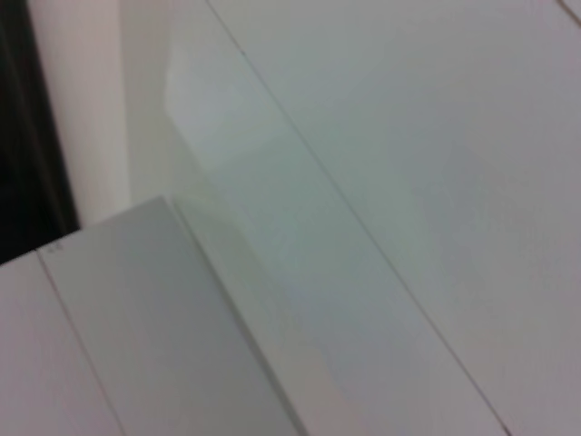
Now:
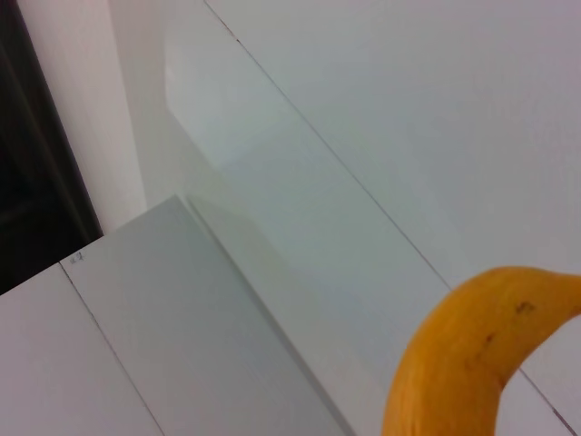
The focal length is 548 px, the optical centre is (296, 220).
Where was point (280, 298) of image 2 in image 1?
[255, 307]
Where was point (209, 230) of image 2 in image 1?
[190, 233]
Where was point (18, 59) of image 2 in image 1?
[17, 46]
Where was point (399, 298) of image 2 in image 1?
[371, 314]
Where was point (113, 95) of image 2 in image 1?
[110, 92]
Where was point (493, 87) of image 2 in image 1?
[476, 120]
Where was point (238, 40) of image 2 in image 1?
[241, 51]
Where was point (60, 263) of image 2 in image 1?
[36, 251]
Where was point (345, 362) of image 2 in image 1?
[312, 375]
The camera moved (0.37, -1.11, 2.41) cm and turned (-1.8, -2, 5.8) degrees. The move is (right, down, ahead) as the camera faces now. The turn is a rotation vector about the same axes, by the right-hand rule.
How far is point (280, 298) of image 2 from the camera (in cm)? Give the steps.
Match in image 1: (255, 307)
Lens distortion: small
Corrected for the turn = (255, 307) rotated by (1.8, 2, -5.8) degrees = (282, 292)
Disparity in y = 292 − 298 = -6 px, too small to triangulate
Estimated depth ≈ 121.2 cm
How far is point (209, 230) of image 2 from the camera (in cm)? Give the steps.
Match in image 1: (190, 233)
Lens distortion: small
Corrected for the turn = (190, 233) rotated by (1.8, 2, -5.8) degrees = (211, 225)
Disparity in y = 225 − 230 = -5 px, too small to triangulate
Estimated depth ≈ 140.9 cm
